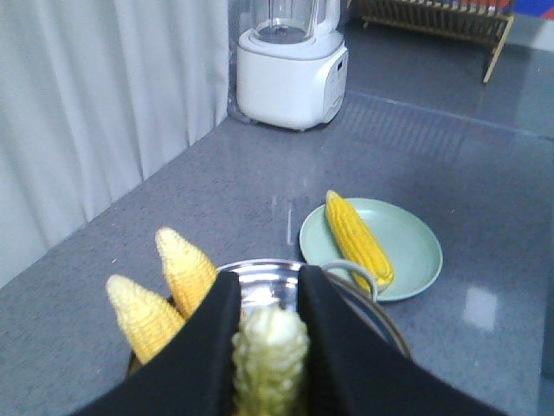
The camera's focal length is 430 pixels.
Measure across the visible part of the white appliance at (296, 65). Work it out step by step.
Real size: about 22.7 cm
Edge pixels: (237, 65), (346, 65)
Size in pixels = 346 - 237 = 109 px
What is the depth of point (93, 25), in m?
0.582
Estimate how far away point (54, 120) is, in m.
0.580
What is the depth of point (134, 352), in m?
0.347
